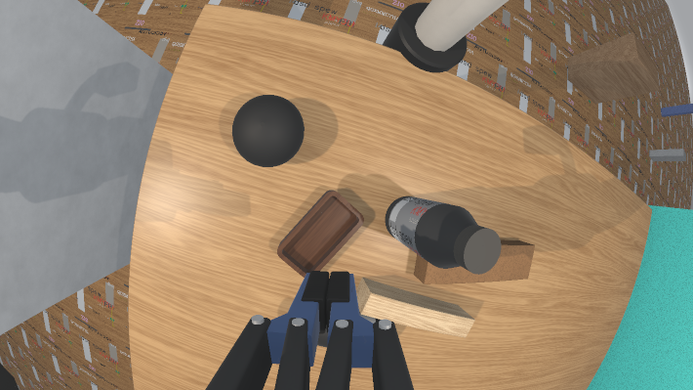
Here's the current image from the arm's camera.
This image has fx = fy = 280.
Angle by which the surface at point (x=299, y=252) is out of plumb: 90°
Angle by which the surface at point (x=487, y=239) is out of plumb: 90°
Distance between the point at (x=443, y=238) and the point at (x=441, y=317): 137 mm
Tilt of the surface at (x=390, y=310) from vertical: 90°
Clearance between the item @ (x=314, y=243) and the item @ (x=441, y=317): 46 mm
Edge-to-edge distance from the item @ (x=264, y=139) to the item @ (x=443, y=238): 110 mm
